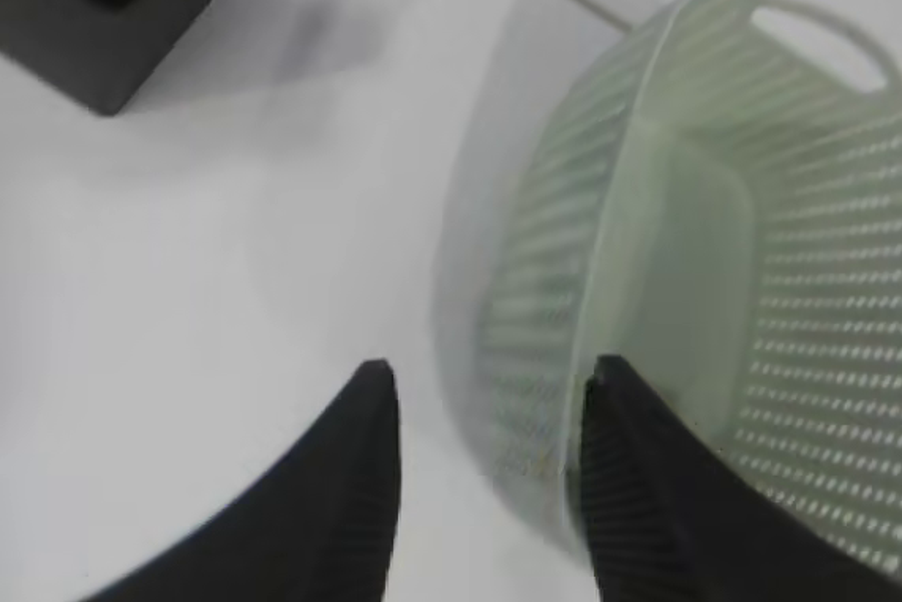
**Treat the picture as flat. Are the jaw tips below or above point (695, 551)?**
Above.

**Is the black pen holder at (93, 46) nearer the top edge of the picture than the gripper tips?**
Yes.

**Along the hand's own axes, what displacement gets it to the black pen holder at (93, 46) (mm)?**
93 mm to the left / 33 mm up / 92 mm forward.

